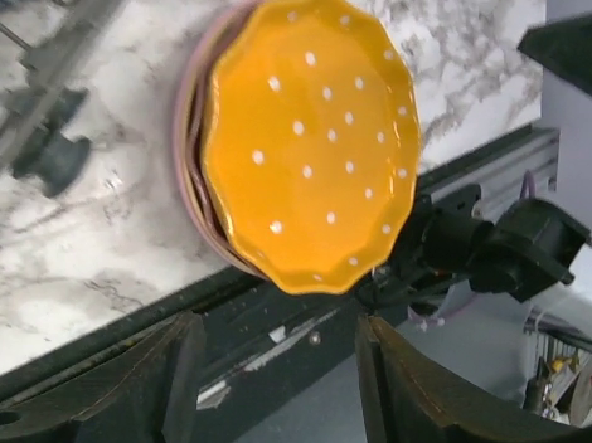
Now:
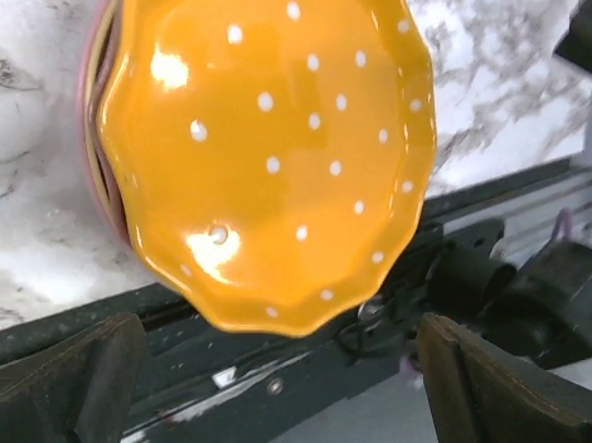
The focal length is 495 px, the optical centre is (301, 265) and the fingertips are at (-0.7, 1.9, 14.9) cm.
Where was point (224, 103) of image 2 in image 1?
[272, 134]
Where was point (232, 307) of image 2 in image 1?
[291, 277]
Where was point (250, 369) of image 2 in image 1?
[294, 326]
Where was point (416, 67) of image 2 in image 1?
[400, 83]
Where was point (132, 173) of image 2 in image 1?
[222, 193]
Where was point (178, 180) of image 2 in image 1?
[248, 193]
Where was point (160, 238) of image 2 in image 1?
[242, 235]
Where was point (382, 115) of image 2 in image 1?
[378, 122]
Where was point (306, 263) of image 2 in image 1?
[336, 239]
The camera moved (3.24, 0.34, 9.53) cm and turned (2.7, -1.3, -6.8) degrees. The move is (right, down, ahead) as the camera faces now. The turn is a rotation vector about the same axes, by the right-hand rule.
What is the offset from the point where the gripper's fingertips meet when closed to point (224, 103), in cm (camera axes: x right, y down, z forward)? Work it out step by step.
Same point in image 1: (272, 134)
Lens distortion: small
Corrected for the turn = (272, 134) rotated by (-2.7, 1.3, 6.8) degrees = (298, 157)
Disparity in x = 298 − 224 = 74 px
Pixels from centre = 298 − 301 = -3 px
Depth = (focal length × move right − pixels from centre × move ahead) ÷ disparity = (495 × 3.24 − (-3) × 9.53) ÷ 74 = (1603.8 − (-28.59)) ÷ 74 = 1632.39 ÷ 74 = 22.1 cm
Right of the camera = (x − centre x) × depth ÷ focal length = (224 − 301) × 22.1 ÷ 495 = -3.4 cm
Down from the camera = (y − centre y) × depth ÷ focal length = (103 − 265) × 22.1 ÷ 495 = -7.2 cm
Offset = (right, down, depth) − fingertips = (-3.4, -7.2, 22.1) − (-0.7, 1.9, 14.9) = (-2.7, -9.1, 7.2) cm
Between the fingers? no
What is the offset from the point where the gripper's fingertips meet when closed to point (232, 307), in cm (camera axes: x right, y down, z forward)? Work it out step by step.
Same point in image 1: (291, 277)
Lens distortion: small
Corrected for the turn = (291, 277) rotated by (-2.7, 1.3, 6.8) degrees = (299, 300)
Disparity in x = 299 − 232 = 67 px
Pixels from centre = 299 − 301 = -2 px
Depth = (focal length × move right − pixels from centre × move ahead) ÷ disparity = (495 × 3.24 − (-2) × 9.53) ÷ 67 = (1603.8 − (-19.06)) ÷ 67 = 1622.86 ÷ 67 = 24.2 cm
Right of the camera = (x − centre x) × depth ÷ focal length = (232 − 301) × 24.2 ÷ 495 = -3.4 cm
Down from the camera = (y − centre y) × depth ÷ focal length = (307 − 265) × 24.2 ÷ 495 = 2.1 cm
Offset = (right, down, depth) − fingertips = (-3.4, 2.1, 24.2) − (-0.7, 1.9, 14.9) = (-2.7, 0.2, 9.3) cm
Between the fingers? no
